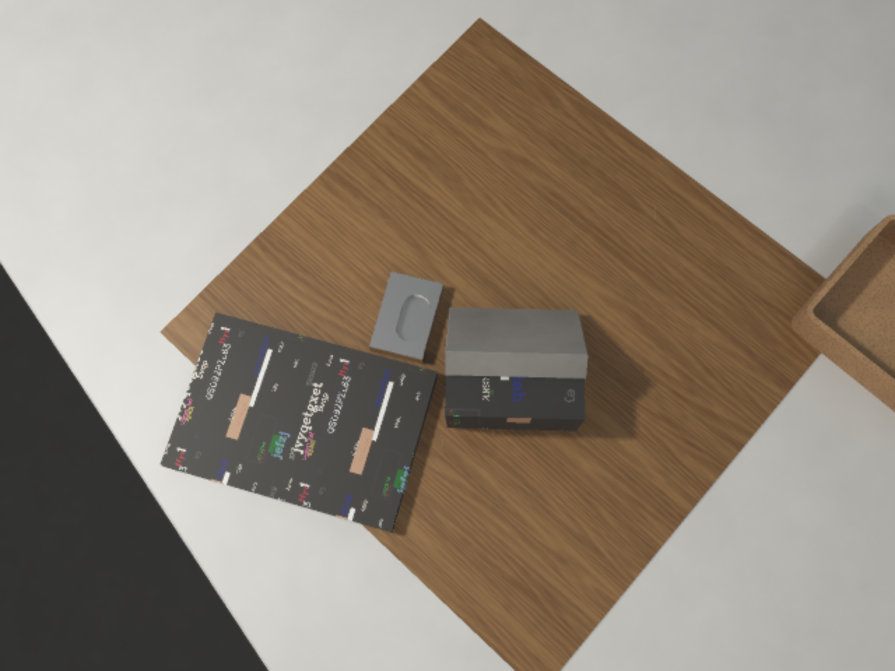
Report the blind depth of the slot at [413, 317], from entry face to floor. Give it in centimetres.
approx. 0.6 cm
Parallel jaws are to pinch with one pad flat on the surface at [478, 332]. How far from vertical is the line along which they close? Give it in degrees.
approx. 48 degrees
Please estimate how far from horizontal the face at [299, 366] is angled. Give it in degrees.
approx. 0 degrees
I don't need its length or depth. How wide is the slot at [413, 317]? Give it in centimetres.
approx. 2.1 cm
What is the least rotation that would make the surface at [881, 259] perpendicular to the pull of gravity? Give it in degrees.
approx. 0 degrees
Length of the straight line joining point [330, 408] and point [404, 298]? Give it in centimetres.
approx. 10.1 cm
